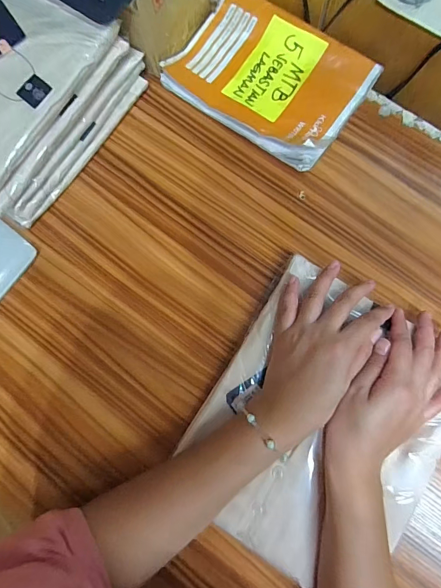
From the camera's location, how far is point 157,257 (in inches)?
15.58

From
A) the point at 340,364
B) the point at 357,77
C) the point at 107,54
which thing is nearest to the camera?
the point at 340,364

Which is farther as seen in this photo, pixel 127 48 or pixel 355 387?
pixel 127 48

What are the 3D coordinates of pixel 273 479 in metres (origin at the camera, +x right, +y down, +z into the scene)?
(0.047, 0.165, 0.327)

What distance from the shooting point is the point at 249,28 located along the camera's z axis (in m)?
0.413

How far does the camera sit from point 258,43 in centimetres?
41.1

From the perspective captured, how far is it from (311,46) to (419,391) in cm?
37.4

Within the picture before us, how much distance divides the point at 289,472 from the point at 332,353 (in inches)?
4.77

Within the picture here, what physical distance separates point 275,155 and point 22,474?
414 millimetres

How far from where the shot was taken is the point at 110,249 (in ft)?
1.314

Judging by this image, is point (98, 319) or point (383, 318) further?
point (98, 319)

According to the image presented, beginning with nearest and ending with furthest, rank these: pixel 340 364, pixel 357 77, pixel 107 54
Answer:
pixel 340 364 < pixel 107 54 < pixel 357 77

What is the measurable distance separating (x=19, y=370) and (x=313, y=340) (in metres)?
0.301

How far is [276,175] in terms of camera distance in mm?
395

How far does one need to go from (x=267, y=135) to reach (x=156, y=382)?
0.940ft

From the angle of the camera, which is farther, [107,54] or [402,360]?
[107,54]

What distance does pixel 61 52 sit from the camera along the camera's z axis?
0.338m

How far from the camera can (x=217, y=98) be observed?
1.342 ft

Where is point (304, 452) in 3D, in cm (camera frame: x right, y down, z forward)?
(7.6, 14.4, 33.4)

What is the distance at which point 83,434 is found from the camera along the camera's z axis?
1.223ft

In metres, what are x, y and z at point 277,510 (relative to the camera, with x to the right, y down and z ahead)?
(0.050, 0.190, 0.322)

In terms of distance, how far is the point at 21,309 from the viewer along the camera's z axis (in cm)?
39.9

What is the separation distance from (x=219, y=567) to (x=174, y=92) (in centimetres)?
49.2
